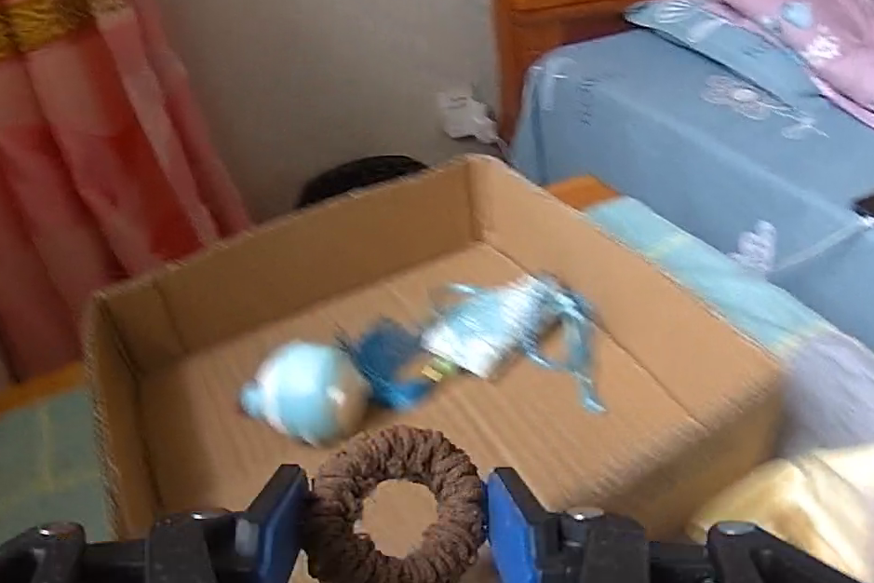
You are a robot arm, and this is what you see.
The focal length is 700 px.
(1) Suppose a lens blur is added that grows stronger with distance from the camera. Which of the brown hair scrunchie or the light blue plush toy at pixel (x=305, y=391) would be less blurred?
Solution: The brown hair scrunchie.
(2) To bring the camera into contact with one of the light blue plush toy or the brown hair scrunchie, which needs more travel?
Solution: The light blue plush toy.
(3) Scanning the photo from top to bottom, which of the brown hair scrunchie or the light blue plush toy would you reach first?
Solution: The light blue plush toy.
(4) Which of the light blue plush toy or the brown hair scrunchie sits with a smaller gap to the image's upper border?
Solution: The light blue plush toy.
